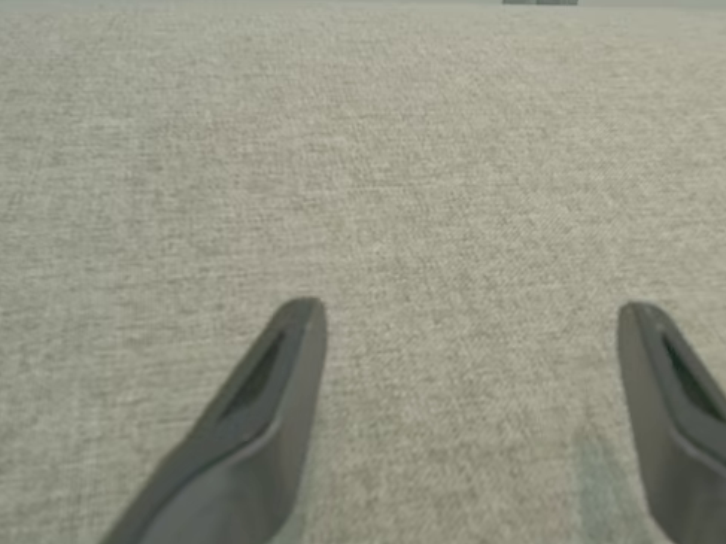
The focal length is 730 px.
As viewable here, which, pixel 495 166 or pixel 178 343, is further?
pixel 495 166

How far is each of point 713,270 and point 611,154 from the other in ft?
0.154

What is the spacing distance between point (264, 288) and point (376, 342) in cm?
2.4

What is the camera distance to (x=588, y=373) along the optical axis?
122mm

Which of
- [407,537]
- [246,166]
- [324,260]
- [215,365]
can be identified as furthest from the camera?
[246,166]

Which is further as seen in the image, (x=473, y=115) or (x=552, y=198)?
(x=473, y=115)

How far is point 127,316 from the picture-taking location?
0.425 ft

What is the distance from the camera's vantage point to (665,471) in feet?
0.255

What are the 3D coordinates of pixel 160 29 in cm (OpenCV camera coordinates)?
(-6.3, -7.6, 23.7)

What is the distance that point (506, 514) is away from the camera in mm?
102

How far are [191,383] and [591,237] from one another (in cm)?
8.6

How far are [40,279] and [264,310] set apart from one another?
4.1 centimetres

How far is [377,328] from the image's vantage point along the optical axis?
129mm

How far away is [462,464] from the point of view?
4.26 inches

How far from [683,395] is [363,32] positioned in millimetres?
190

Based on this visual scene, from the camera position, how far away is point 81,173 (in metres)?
0.163

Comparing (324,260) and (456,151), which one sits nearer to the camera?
(324,260)

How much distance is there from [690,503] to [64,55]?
20.0cm

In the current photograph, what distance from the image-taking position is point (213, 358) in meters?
0.123

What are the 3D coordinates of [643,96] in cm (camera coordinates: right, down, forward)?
(8.4, -5.3, 21.0)

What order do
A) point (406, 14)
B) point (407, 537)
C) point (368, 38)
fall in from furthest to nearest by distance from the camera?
point (406, 14), point (368, 38), point (407, 537)

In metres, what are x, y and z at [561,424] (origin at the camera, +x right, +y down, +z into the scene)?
(0.032, 0.025, 0.114)

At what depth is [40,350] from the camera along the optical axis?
4.85 inches
